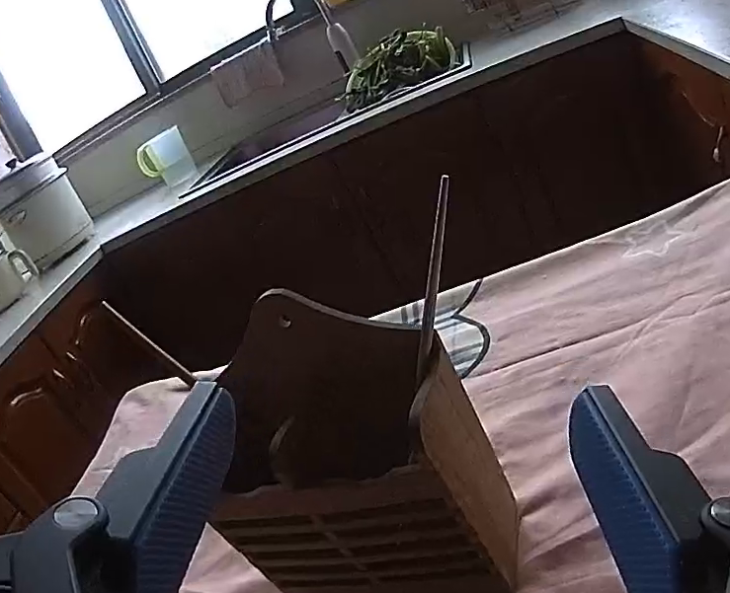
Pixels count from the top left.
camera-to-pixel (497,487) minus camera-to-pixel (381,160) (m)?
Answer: -1.01
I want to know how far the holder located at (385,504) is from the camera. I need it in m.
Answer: 0.27
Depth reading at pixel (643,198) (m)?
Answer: 1.27
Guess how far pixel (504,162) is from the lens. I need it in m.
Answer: 1.29
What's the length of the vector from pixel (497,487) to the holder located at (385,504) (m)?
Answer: 0.08
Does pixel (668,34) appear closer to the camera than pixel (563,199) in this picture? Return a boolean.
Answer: true
